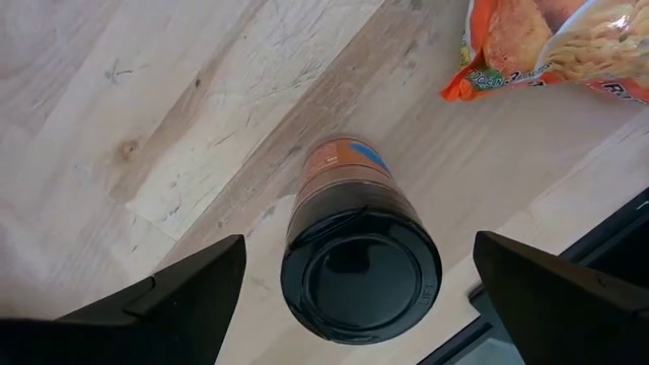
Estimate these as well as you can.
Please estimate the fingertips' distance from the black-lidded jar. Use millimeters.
24
